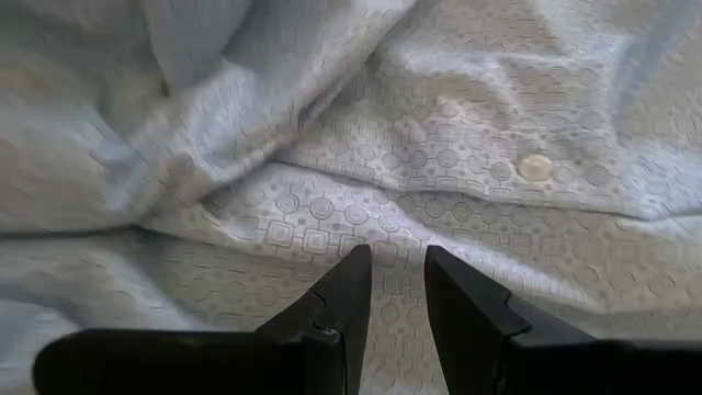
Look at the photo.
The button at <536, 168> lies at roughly 0.13 m from the camera.
